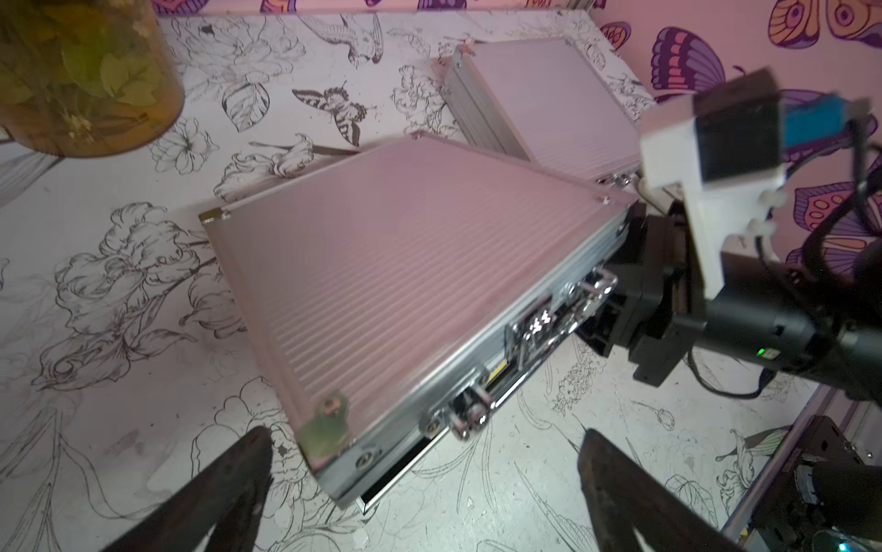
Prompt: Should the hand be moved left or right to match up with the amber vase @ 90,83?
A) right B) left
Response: B

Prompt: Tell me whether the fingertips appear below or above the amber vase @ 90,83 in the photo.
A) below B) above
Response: A

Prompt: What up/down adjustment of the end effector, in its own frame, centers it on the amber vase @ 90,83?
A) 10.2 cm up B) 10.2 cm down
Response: A

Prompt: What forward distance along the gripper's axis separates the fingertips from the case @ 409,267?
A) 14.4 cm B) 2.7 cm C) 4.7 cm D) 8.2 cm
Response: D

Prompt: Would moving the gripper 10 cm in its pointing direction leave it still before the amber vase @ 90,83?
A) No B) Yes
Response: B

